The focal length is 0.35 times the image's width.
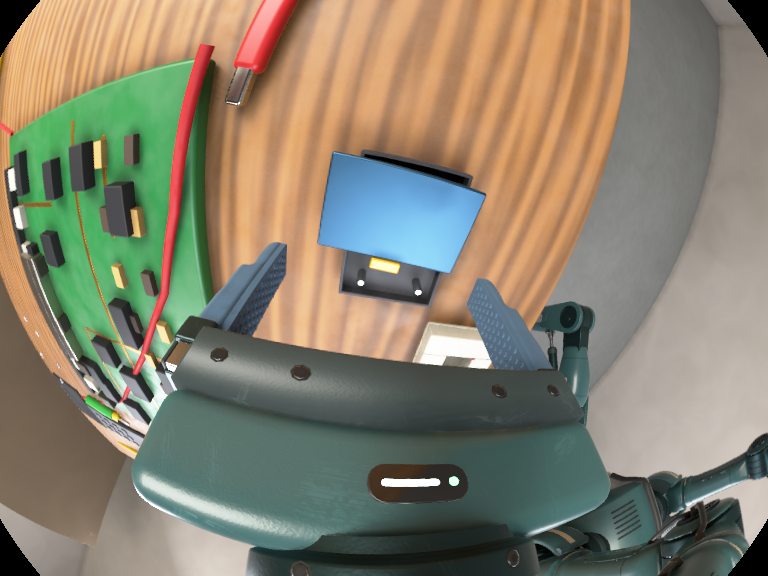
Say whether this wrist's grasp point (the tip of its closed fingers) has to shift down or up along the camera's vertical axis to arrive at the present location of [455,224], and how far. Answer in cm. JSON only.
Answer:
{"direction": "up", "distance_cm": 4.3}

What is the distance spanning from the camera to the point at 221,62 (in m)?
0.146

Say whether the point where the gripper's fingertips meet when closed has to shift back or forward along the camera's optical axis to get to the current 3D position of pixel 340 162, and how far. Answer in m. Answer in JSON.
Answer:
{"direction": "forward", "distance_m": 0.024}

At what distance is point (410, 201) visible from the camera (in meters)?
0.195

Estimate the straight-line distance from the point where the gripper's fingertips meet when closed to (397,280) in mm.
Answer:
106

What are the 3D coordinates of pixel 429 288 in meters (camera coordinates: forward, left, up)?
(0.263, -0.045, 0.000)

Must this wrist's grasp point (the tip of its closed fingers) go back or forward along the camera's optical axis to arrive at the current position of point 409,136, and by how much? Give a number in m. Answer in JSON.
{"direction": "forward", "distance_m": 0.043}

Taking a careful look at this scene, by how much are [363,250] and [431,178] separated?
0.266 ft

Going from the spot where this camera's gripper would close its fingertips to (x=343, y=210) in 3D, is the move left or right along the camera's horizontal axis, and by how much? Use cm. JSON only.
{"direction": "left", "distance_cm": 3.0}

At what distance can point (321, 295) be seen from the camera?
0.275m

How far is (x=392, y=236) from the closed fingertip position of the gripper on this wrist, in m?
0.071

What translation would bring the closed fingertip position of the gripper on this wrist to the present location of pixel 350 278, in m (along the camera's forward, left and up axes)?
(0.103, 0.031, 0.002)

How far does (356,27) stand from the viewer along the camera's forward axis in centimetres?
14.2

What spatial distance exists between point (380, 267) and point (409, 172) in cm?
8.3

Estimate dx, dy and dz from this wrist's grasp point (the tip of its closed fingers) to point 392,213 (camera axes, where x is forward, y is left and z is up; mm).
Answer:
(49, -7, 50)

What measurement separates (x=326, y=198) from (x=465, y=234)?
0.374ft

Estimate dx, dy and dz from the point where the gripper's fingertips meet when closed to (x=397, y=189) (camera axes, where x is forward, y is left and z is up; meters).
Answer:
(0.037, -0.011, 0.065)

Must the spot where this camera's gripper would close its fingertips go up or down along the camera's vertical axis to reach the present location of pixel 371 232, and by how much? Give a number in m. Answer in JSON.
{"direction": "up", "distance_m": 0.037}

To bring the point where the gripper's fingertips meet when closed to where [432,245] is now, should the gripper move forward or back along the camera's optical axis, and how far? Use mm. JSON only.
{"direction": "forward", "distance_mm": 66}

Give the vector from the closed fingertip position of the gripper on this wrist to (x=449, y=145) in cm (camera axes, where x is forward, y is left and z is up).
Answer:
(4.6, -5.5, 11.1)
